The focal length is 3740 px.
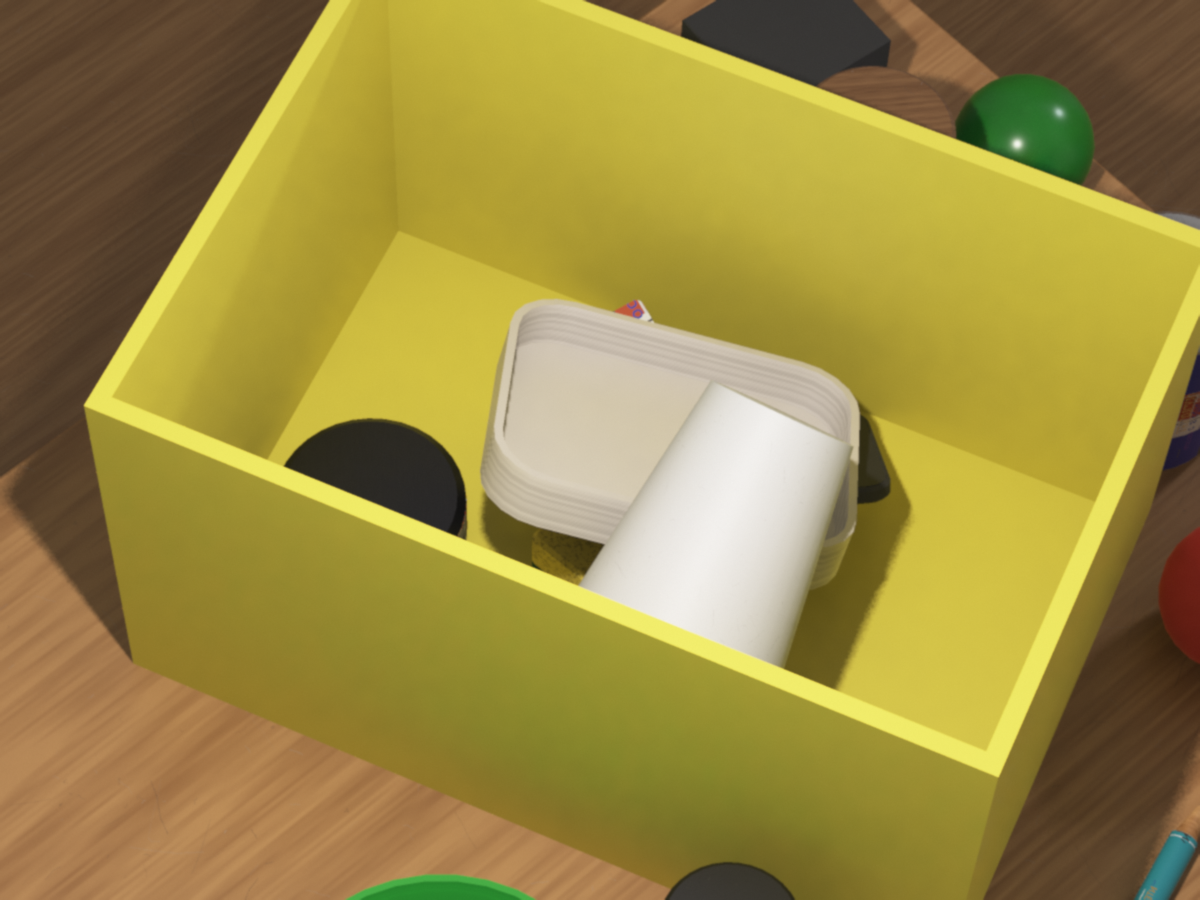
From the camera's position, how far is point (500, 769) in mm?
1564

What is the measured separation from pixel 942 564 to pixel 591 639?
0.946ft

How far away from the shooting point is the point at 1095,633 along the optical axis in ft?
5.394

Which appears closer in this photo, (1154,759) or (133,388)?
(133,388)

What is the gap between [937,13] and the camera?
2727mm

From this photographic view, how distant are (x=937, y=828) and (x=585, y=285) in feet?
1.271

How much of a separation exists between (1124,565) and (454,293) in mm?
334

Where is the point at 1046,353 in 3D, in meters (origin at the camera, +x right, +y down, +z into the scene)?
(0.192, -0.041, 1.606)

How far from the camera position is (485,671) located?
4.894 ft

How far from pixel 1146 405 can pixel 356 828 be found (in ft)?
1.285

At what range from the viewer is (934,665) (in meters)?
1.644

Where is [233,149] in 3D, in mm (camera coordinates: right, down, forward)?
(-260, -213, 2653)

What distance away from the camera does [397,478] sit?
1.646 metres

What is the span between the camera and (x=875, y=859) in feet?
4.857

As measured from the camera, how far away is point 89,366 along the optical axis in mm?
2560

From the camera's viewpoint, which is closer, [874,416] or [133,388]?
[133,388]

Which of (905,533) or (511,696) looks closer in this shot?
(511,696)
